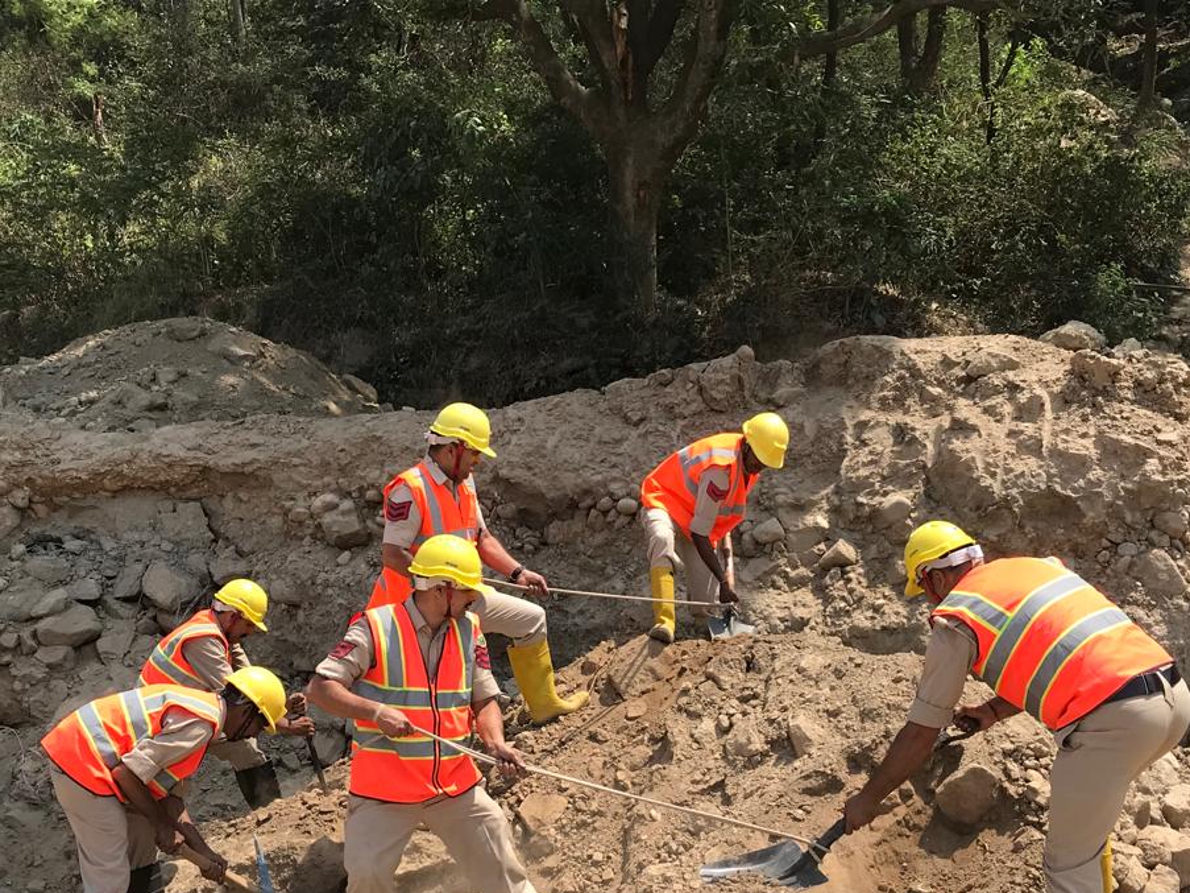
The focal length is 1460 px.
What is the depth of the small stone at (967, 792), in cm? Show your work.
Edge pixels: (934, 796), (1002, 796)
Physical span ≈ 26.8 cm
Span in pixels = 1002 − 934 = 68 px
Distance = focal length × physical span ÷ span in pixels = 1460 × 26.8 ÷ 68 = 575.4 cm
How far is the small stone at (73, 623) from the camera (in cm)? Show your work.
Edge pixels: (39, 643), (98, 615)
Physical span ≈ 37.6 cm
Span in pixels = √((98 − 39)² + (643 − 615)²) = 65 px
Distance = focal length × physical span ÷ span in pixels = 1460 × 37.6 ÷ 65 = 844.6 cm
